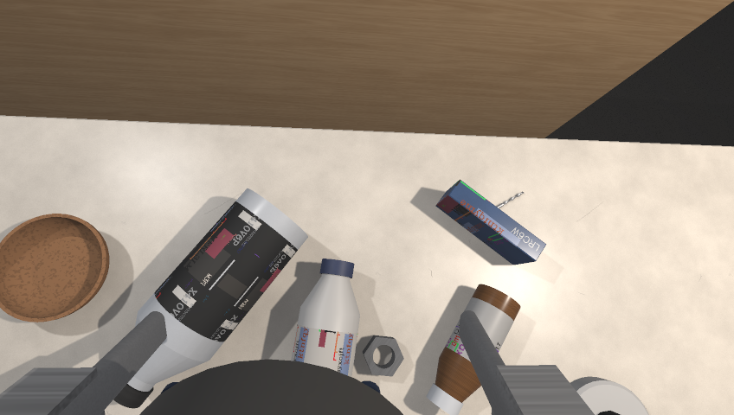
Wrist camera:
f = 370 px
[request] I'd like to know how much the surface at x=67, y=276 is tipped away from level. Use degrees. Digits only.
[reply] 0
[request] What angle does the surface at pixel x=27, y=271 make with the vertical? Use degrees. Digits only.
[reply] 50
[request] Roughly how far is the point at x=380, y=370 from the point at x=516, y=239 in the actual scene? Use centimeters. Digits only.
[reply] 17.2
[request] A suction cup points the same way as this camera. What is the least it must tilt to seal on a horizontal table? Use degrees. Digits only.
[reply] 14
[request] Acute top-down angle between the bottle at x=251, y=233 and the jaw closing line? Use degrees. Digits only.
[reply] 53
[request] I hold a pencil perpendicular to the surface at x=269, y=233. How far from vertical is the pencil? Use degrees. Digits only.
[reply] 23
